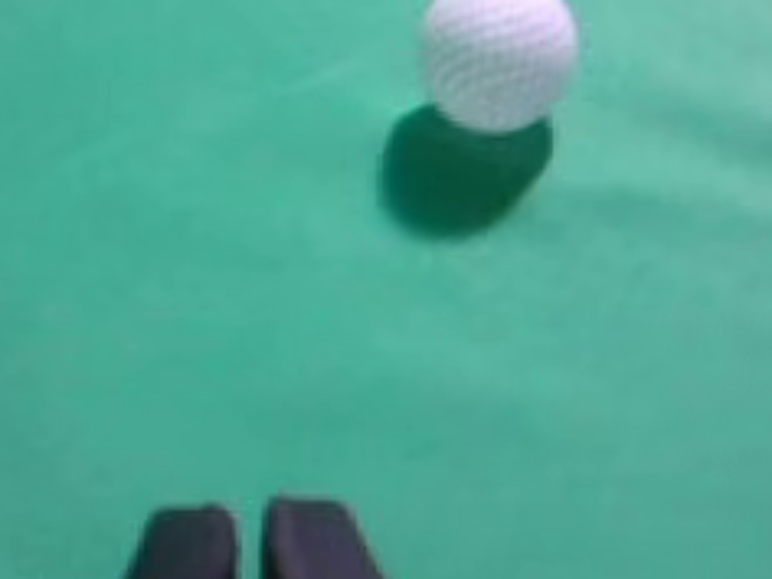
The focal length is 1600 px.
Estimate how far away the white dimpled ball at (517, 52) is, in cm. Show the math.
Physical size ≈ 3.7 cm
Edges: (423, 52), (577, 52)
Apparent size = 577 - 423 = 154 px
Depth = focal length * physical size / apparent size = 1600 * 3.7 / 154 = 38.4 cm
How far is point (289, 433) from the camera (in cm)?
35.5
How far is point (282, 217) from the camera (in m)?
0.400
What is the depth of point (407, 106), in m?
0.421
